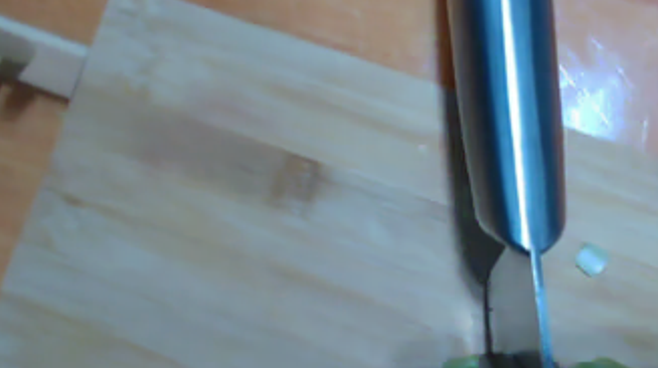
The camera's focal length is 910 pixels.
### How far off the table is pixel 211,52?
It's 1.8 cm up.

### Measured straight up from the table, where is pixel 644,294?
Its height is 1.7 cm.

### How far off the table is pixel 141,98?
It's 1.8 cm up.

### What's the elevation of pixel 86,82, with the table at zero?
It's 1.8 cm up.

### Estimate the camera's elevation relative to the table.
It's 30.5 cm up.

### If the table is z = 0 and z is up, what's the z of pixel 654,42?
Its height is 0.0 cm.

